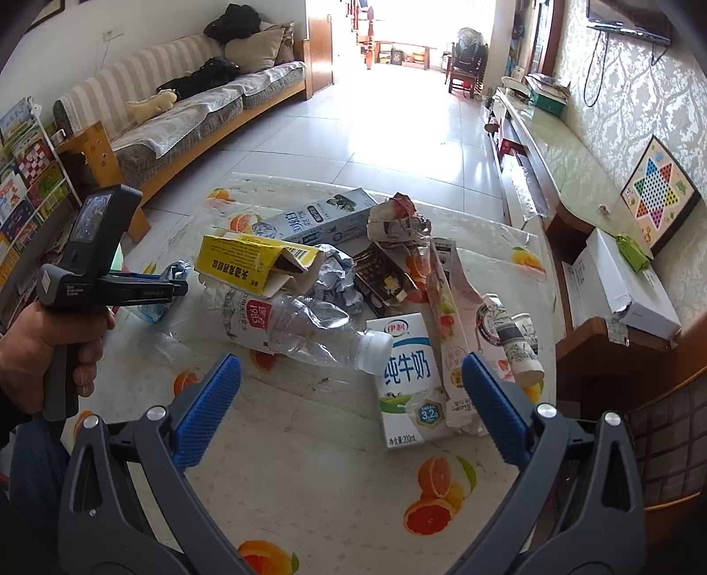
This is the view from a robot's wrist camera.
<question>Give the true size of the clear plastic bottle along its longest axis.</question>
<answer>90 millimeters.</answer>
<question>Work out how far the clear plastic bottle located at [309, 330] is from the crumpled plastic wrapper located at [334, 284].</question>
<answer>66 millimeters.</answer>
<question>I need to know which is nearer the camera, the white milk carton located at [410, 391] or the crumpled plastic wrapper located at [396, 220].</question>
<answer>The white milk carton.</answer>
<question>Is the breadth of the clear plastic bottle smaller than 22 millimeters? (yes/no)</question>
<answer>No.</answer>
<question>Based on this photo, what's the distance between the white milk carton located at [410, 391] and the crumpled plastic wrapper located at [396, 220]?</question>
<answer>168 millimeters.</answer>
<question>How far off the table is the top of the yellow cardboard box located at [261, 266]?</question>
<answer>89 millimeters.</answer>
